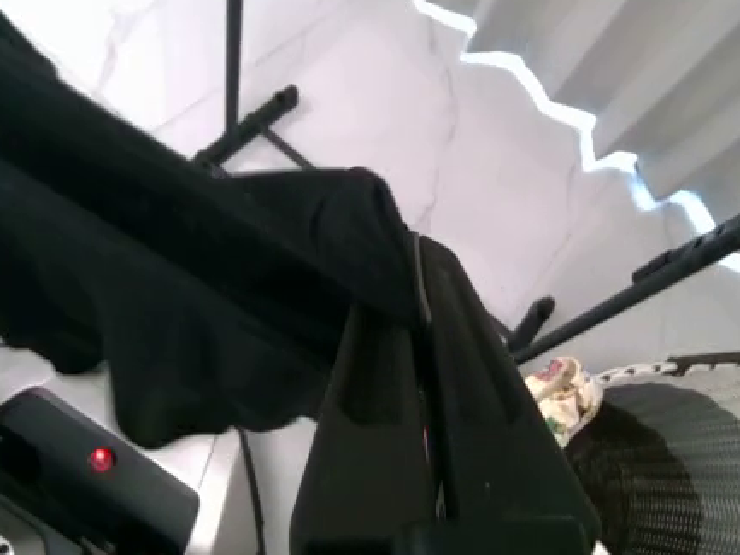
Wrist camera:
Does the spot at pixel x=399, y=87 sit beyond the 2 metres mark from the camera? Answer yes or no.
no

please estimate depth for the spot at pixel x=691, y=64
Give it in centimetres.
roughly 109.0 centimetres

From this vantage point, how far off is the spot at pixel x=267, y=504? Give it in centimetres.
roughly 92.9 centimetres

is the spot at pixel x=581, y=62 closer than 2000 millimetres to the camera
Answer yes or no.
yes

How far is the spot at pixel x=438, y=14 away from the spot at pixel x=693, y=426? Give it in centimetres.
roughly 109.3 centimetres

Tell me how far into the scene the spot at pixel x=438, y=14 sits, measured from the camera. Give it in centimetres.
roughly 139.4 centimetres

